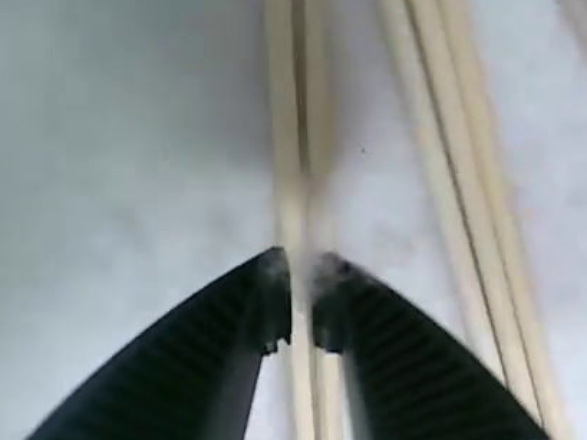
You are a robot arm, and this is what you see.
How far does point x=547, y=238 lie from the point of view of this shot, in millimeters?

It's roughly 152 millimeters from the lens.

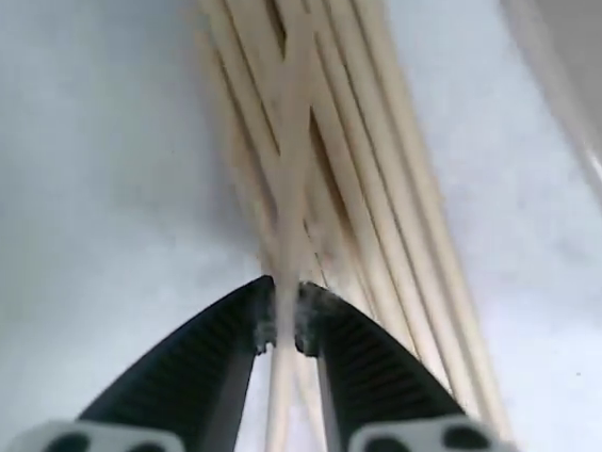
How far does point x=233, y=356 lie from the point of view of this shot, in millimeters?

It's roughly 104 millimeters from the lens.

